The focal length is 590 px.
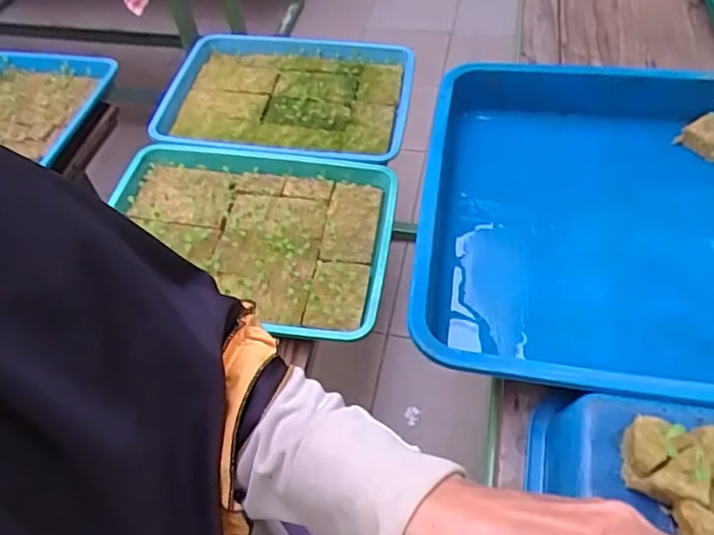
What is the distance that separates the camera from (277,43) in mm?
1141

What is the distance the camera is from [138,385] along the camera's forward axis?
281 mm

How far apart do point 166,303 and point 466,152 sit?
325 mm

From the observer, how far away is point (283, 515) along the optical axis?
326mm

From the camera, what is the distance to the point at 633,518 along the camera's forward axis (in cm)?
24.1

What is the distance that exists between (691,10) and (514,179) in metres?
0.356

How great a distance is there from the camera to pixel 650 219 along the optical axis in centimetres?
46.9

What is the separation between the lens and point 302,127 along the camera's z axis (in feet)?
3.305

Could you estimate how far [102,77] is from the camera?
1110 mm

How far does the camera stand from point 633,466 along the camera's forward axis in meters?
0.304

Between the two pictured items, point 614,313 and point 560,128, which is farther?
point 560,128

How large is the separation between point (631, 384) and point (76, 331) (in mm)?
298

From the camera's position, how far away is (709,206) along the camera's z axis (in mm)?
477

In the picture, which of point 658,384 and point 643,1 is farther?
point 643,1

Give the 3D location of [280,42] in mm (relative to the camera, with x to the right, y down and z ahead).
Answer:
(-148, -439, 1143)

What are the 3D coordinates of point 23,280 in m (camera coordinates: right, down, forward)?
(-0.129, 0.005, 0.227)

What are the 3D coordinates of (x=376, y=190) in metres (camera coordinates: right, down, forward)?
(0.029, -0.117, 0.891)

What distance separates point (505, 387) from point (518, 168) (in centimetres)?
21.1

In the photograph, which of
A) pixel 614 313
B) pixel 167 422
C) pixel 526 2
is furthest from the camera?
pixel 526 2

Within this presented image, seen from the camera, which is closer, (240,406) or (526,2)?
(240,406)

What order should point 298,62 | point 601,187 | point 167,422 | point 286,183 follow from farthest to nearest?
point 298,62
point 286,183
point 601,187
point 167,422

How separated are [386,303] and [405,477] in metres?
1.034

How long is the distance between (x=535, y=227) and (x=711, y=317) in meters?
0.141
